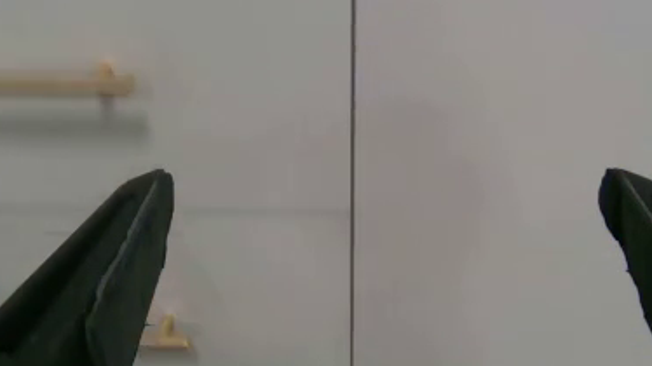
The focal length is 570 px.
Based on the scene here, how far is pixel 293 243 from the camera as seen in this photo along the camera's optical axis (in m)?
0.456

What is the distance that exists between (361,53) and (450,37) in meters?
0.057

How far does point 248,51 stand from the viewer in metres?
0.366

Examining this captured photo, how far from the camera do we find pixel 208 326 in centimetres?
51.3

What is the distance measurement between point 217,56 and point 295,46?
0.051m

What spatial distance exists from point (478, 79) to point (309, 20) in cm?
11.7

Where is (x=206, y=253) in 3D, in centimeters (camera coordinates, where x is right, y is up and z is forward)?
(-9.6, -5.7, 46.2)

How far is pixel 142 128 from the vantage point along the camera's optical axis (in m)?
0.399

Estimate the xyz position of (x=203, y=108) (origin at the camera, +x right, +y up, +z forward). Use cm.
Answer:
(-8.3, 5.0, 38.9)

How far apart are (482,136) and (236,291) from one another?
24.3 cm

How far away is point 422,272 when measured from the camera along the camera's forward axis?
474mm

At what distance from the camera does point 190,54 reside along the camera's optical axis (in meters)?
0.367

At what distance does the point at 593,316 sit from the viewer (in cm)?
50.4

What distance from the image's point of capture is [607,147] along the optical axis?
40.1 cm

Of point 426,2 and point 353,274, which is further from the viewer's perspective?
point 353,274

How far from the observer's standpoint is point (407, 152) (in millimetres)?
407

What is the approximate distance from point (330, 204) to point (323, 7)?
0.493ft

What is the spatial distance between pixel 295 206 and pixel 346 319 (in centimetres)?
13.3

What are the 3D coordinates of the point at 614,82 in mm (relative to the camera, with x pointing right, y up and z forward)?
(193, 67, 373)
